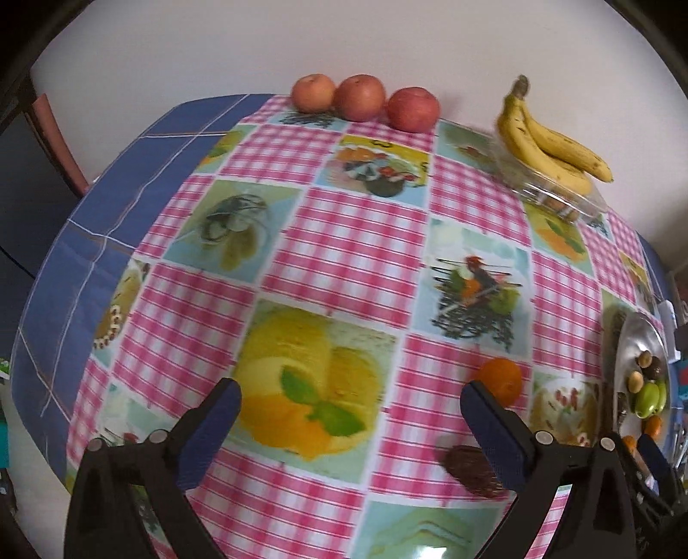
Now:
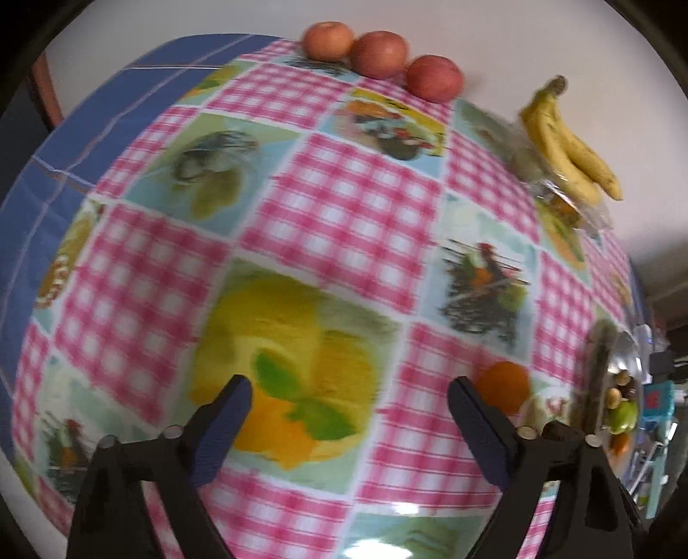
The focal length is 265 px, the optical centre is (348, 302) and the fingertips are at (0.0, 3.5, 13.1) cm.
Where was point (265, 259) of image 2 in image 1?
[282, 298]
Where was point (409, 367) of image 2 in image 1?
[407, 372]
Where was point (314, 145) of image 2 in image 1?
[312, 197]
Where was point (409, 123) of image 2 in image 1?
[393, 160]
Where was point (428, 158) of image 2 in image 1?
[412, 190]
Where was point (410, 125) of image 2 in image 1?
[394, 162]
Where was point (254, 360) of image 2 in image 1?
[279, 375]
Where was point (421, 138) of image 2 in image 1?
[405, 172]
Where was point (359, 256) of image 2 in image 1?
[357, 286]
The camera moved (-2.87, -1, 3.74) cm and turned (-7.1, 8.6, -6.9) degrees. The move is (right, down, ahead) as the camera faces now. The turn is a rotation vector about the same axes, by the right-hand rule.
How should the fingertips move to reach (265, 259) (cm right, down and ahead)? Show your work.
Match in image 1: (282, 298)
Lens distortion: too large to triangulate
Depth ~ 15.7 cm
Right of the camera ~ -5.2 cm
Down from the camera ~ -2.6 cm
Offset = (right, down, depth) - fingertips = (-5.2, -2.6, 15.7) - (0.0, 3.5, 13.1) = (-5.2, -6.1, 2.6) cm
Between the fingers? no
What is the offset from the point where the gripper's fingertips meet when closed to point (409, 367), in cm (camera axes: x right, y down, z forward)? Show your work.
Match in image 1: (407, 372)
Lens distortion: small
Without the rotation = (407, 372) rotated by (7.1, -8.6, 6.9) degrees = (359, 341)
Disparity in x = 359 - 409 = -50 px
Pixels from centre = 359 - 348 = 11 px
Depth = (focal length * move right - pixels from centre * move ahead) / disparity = (265 * (-2.87) - 11 * 3.74) / (-50) = (-760.55 - 41.14) / (-50) = -801.69 / (-50) = 16.0 cm
Right of the camera ~ 3.9 cm
Down from the camera ~ 4.1 cm
Offset = (right, down, depth) - fingertips = (3.9, 4.1, 16.0) - (0.0, 3.5, 13.1) = (3.9, 0.6, 2.9) cm
Between the fingers? no
